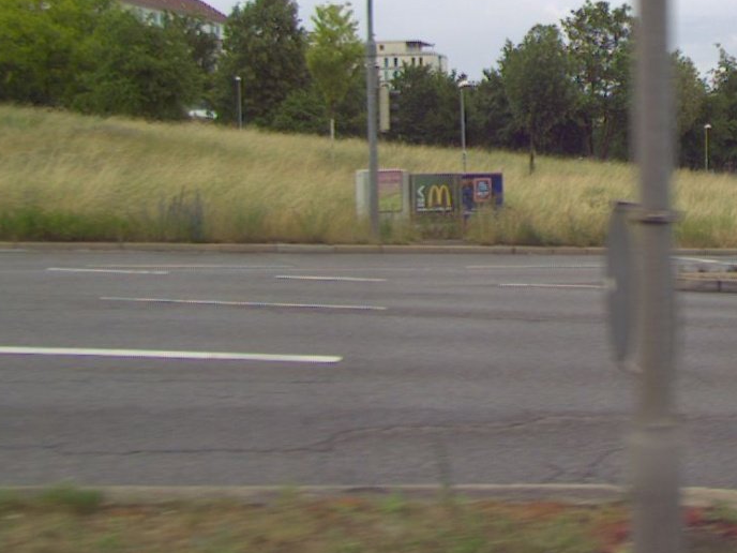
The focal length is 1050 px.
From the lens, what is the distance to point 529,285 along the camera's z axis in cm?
1342

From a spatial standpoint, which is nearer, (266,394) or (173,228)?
(266,394)

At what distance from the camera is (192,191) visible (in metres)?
23.2

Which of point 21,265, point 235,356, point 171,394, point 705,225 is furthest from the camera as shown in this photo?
point 705,225

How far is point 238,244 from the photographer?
20.0 m

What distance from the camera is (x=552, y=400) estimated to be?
673 centimetres

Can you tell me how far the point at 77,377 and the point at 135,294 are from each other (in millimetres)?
3885

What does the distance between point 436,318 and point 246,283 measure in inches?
127

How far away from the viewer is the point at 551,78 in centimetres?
4565

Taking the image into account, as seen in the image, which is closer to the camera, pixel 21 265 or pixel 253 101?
pixel 21 265

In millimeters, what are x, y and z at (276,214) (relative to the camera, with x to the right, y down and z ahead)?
(-1719, -1182, 21485)

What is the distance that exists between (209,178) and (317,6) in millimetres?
17104

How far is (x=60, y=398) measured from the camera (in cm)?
697

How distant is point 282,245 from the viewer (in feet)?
66.4

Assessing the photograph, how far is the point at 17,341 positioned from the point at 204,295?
112 inches

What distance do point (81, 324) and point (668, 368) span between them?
739 cm

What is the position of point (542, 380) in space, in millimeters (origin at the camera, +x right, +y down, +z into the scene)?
(1233, 714, 7399)

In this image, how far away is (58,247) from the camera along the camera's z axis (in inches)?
709

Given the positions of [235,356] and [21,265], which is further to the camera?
[21,265]

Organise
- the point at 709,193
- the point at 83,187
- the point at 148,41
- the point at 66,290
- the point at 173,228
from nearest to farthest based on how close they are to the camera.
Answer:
the point at 66,290
the point at 173,228
the point at 83,187
the point at 709,193
the point at 148,41

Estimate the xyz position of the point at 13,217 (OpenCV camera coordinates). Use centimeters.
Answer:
(-591, -102, 1940)

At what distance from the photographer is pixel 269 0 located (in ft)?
254

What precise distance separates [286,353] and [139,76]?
48.4 m
